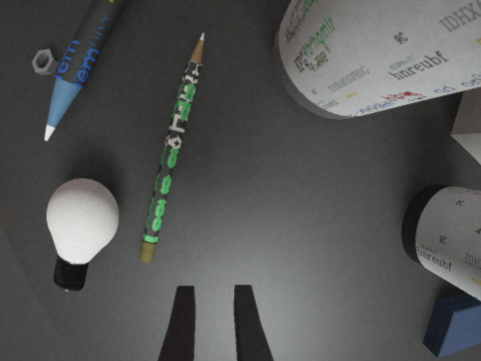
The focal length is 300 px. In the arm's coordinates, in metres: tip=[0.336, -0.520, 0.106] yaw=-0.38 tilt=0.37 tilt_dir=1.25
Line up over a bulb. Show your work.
Bulb: pixel (79, 228)
Where the gripper would land: (216, 248)
Gap right in the image ≈ -0.056 m
Gap up in the image ≈ 0.018 m
Image right, in the arm's axes = (cos(yaw), sin(yaw)) = (cos(-0.38), sin(-0.38)) = (0.929, -0.371)
Image up, in the arm's axes = (-sin(yaw), cos(yaw)) = (0.371, 0.929)
Move = gap right × image right + gap up × image up = -0.056 × (0.929, -0.371) + 0.018 × (0.371, 0.929) = (-0.045, 0.037) m
Target = tip + move = (0.336, -0.520) + (-0.045, 0.037) = (0.291, -0.483) m
Distance to move = √((-0.045)² + 0.037²) = 0.058 m
Lined up to begin with (within 0.02 m)? 0.058 ≥ 0.02, so no
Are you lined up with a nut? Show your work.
Nut: pixel (41, 59)
Where the gripper would land: (216, 248)
Gap right in the image ≈ -0.096 m
Gap up in the image ≈ 0.103 m
Image right, in the arm's axes = (cos(yaw), sin(yaw)) = (cos(-0.38), sin(-0.38)) = (0.929, -0.371)
Image up, in the arm's axes = (-sin(yaw), cos(yaw)) = (0.371, 0.929)
Move = gap right × image right + gap up × image up = -0.096 × (0.929, -0.371) + 0.103 × (0.371, 0.929) = (-0.051, 0.131) m
Target = tip + move = (0.336, -0.520) + (-0.051, 0.131) = (0.285, -0.389) m
Distance to move = √((-0.051)² + 0.131²) = 0.141 m
Lined up (within 0.02 m)? 0.141 ≥ 0.02, so no
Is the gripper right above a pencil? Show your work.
Pencil: pixel (171, 154)
Where the gripper would land: (216, 248)
Gap right in the image ≈ -0.020 m
Gap up in the image ≈ 0.047 m
Image right, in the arm's axes = (cos(yaw), sin(yaw)) = (cos(-0.38), sin(-0.38)) = (0.929, -0.371)
Image up, in the arm's axes = (-sin(yaw), cos(yaw)) = (0.371, 0.929)
Move = gap right × image right + gap up × image up = -0.020 × (0.929, -0.371) + 0.047 × (0.371, 0.929) = (-0.001, 0.051) m
Target = tip + move = (0.336, -0.520) + (-0.001, 0.051) = (0.335, -0.469) m
Distance to move = √((-0.001)² + 0.051²) = 0.051 m
Lined up (within 0.02 m)? 0.051 ≥ 0.02, so no
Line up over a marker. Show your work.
Marker: pixel (91, 38)
Where the gripper would land: (216, 248)
Gap right in the image ≈ -0.058 m
Gap up in the image ≈ 0.105 m
Image right, in the arm's axes = (cos(yaw), sin(yaw)) = (cos(-0.38), sin(-0.38)) = (0.929, -0.371)
Image up, in the arm's axes = (-sin(yaw), cos(yaw)) = (0.371, 0.929)
Move = gap right × image right + gap up × image up = -0.058 × (0.929, -0.371) + 0.105 × (0.371, 0.929) = (-0.015, 0.119) m
Target = tip + move = (0.336, -0.520) + (-0.015, 0.119) = (0.321, -0.401) m
Distance to move = √((-0.015)² + 0.119²) = 0.120 m
Lined up to begin with (within 0.02 m)? 0.120 ≥ 0.02, so no
